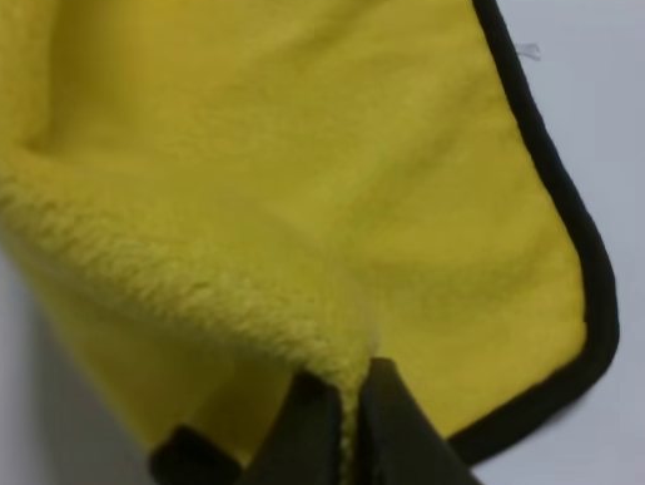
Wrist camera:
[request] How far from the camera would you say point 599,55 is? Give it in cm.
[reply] I'd say 27.0 centimeters.
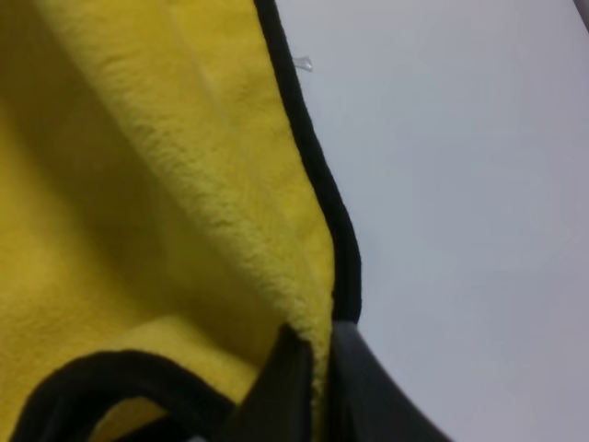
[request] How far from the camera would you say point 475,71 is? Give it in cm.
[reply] I'd say 25.2 centimeters.
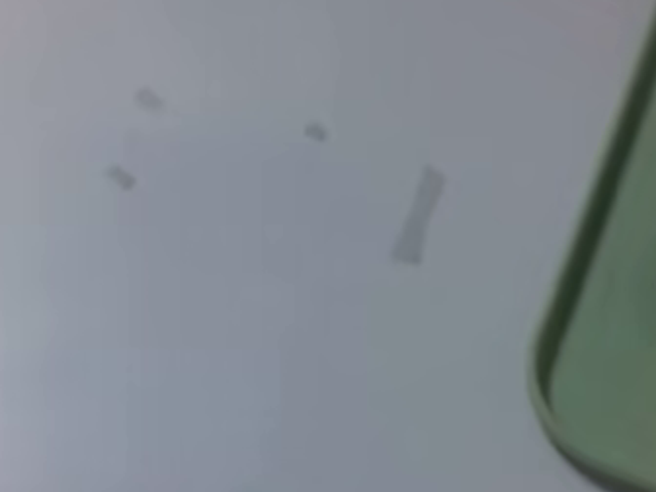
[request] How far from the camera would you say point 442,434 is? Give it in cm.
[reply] I'd say 37.8 centimeters.
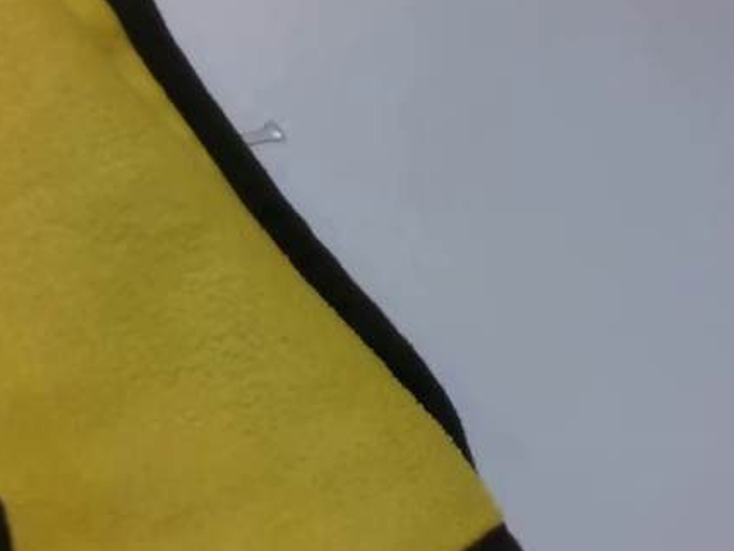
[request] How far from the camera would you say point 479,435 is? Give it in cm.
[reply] I'd say 23.0 centimeters.
